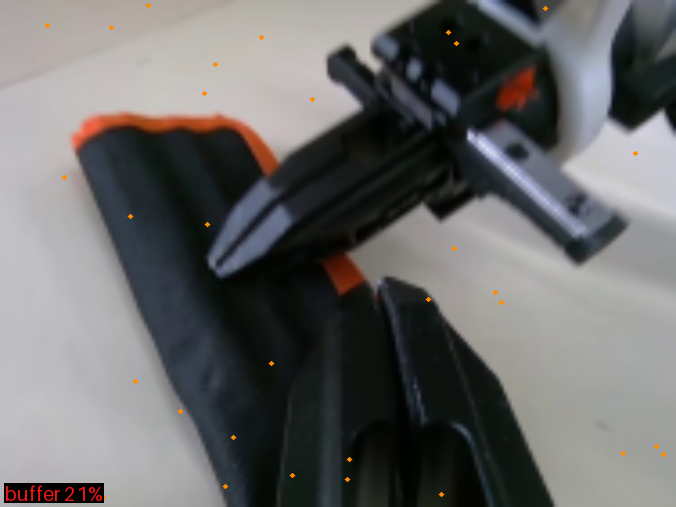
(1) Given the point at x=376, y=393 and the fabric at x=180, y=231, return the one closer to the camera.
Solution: The nearer to the camera, of the point at x=376, y=393 and the fabric at x=180, y=231, is the point at x=376, y=393.
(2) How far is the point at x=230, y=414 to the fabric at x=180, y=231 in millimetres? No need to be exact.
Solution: Going straight from the point at x=230, y=414 to the fabric at x=180, y=231 covers 58 mm.
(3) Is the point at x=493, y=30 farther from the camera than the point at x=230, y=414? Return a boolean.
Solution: true
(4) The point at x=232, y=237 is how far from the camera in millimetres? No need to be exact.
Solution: The camera depth at the point at x=232, y=237 is 124 mm.
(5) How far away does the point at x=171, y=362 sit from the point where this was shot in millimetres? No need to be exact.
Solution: As far as I can tell, the point at x=171, y=362 is 109 mm from the camera.
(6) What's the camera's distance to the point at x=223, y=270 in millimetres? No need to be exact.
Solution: As far as I can tell, the point at x=223, y=270 is 121 mm from the camera.
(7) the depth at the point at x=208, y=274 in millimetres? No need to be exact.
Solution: The point at x=208, y=274 appears at a camera distance of 120 mm.
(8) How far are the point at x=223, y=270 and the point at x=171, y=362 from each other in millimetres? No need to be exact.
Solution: Measured point to point, the point at x=223, y=270 and the point at x=171, y=362 are 29 mm apart.
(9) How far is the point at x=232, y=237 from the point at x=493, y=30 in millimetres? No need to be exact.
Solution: Between the point at x=232, y=237 and the point at x=493, y=30, the distance is 97 mm.
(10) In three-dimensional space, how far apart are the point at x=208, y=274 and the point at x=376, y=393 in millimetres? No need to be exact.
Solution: The estimated distance from the point at x=376, y=393 to the point at x=208, y=274 is 74 mm.
